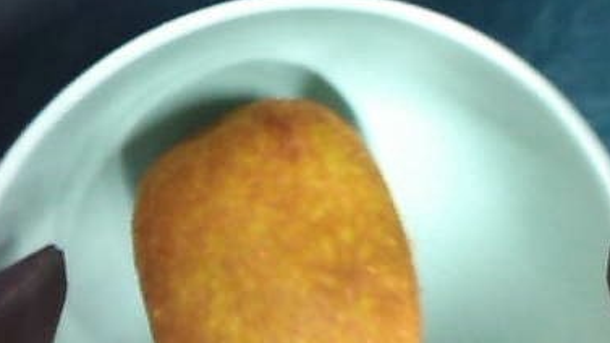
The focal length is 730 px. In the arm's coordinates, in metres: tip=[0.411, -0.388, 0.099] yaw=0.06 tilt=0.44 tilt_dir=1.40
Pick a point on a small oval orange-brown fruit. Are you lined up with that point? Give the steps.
Small oval orange-brown fruit: pixel (277, 279)
Where the gripper would land: (337, 248)
Gap right in the image ≈ -0.011 m
Gap up in the image ≈ -0.004 m
Image right, in the arm's axes = (cos(yaw), sin(yaw)) = (cos(0.06), sin(0.06)) = (0.998, 0.060)
Image up, in the arm's axes = (-sin(yaw), cos(yaw)) = (-0.060, 0.998)
Move = gap right * image right + gap up * image up = -0.011 * (0.998, 0.060) + (-0.004) * (-0.060, 0.998) = (-0.011, -0.005) m
New position = tip + move = (0.411, -0.388) + (-0.011, -0.005) = (0.400, -0.393) m
Distance to move = sqrt((-0.011)^2 + (-0.005)^2) = 0.012 m
Lined up (within 0.02 m)? 0.012 < 0.02, so yes
